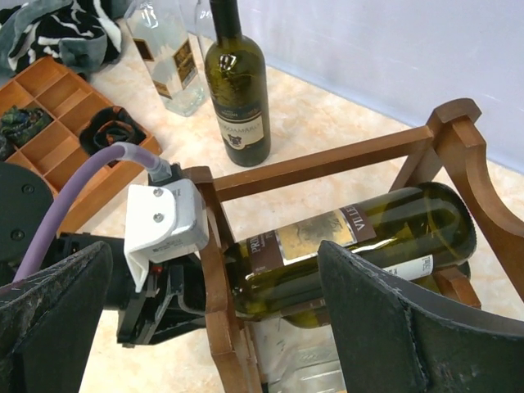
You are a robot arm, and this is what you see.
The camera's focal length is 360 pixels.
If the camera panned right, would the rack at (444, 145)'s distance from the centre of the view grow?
no
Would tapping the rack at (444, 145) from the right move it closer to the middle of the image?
yes
